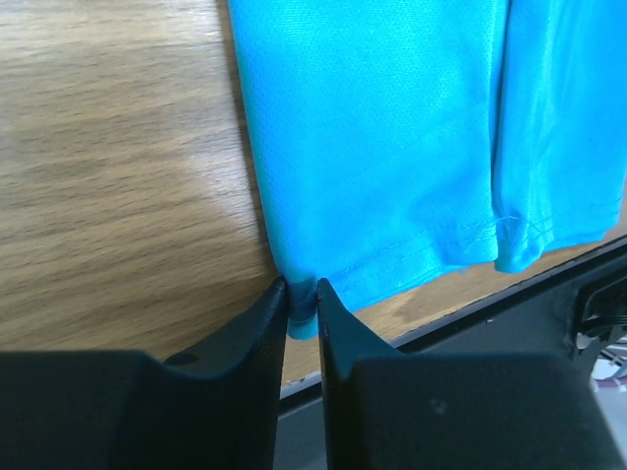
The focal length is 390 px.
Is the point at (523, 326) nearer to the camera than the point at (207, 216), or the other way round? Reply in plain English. The nearer to the camera, of the point at (207, 216) and the point at (523, 326), is the point at (207, 216).
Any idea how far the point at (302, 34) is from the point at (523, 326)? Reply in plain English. A straight line from the point at (302, 34) to the point at (523, 326) would be 0.236 m long.
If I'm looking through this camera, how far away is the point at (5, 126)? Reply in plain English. Relative to the camera, the point at (5, 126) sits at a depth of 0.096 m.
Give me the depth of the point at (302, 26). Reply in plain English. Looking through the camera, the point at (302, 26) is about 0.117 m away.
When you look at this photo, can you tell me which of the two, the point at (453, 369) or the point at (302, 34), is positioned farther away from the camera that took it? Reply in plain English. From the camera's viewpoint, the farther of the point at (453, 369) and the point at (302, 34) is the point at (302, 34).
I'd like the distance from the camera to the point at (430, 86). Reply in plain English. In camera coordinates, the point at (430, 86) has a depth of 0.148 m.
